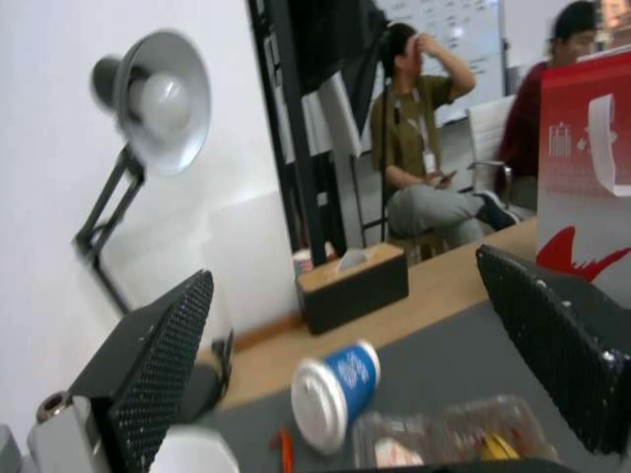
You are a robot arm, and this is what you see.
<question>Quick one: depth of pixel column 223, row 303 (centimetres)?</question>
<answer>approx. 65.3 cm</answer>
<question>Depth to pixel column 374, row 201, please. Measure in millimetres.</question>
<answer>approx. 2370 mm</answer>
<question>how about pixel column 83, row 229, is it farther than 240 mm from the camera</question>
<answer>yep</answer>
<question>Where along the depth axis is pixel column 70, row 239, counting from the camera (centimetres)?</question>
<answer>approx. 60.2 cm</answer>
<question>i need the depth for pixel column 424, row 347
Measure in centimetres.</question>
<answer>approx. 54.1 cm</answer>
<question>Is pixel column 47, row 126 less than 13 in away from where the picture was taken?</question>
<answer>nope</answer>
